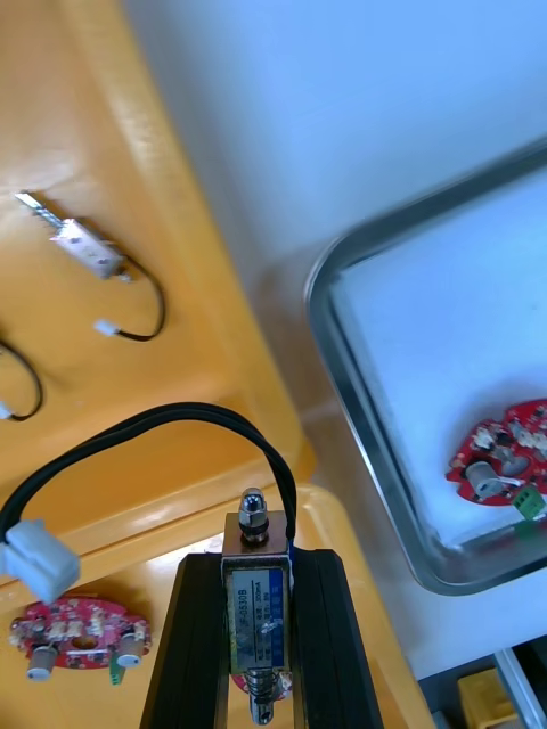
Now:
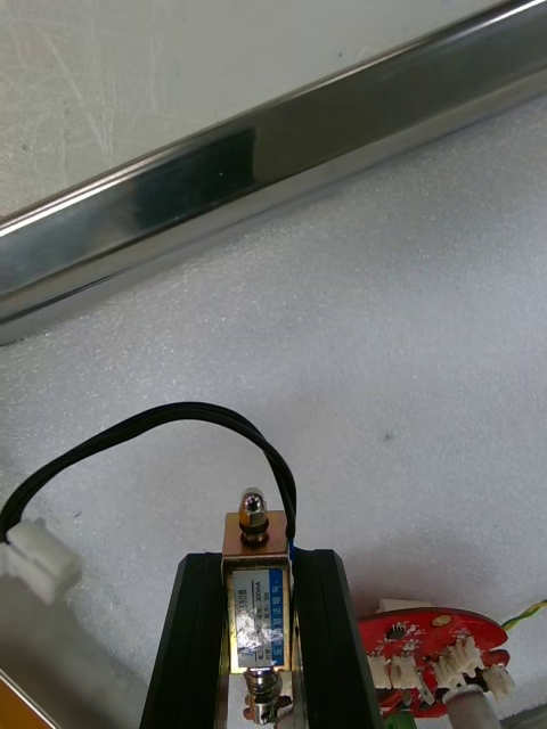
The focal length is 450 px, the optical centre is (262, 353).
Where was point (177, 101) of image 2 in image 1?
[454, 144]
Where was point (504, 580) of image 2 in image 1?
out of view
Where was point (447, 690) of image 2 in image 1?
out of view
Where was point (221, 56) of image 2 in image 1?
[475, 124]
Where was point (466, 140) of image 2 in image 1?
out of view
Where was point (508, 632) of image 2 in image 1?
out of view
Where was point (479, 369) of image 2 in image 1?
out of view
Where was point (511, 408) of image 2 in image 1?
out of view
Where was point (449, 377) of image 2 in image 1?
out of view
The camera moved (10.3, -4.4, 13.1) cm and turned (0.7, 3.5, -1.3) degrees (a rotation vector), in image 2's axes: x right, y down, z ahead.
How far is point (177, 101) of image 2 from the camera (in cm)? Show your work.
Match in image 1: (454, 144)
Lens distortion: small
With the camera's turn undone = (454, 144) rotated by (-0.7, -3.5, 1.3) degrees = (426, 159)
Parallax in x = 426 - 177 = 249 px
Pixels from centre = 426 - 262 = 164 px
Depth = (focal length * move right - pixels from centre * move ahead) / parallax = (450 * 10.3 - 164 * 13.1) / 249 = (4635 - 2148.4) / 249 = 2486.6 / 249 = 10.0 cm
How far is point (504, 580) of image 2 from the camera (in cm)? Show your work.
Match in image 1: out of view, so can't triangulate
Depth: about 15.8 cm
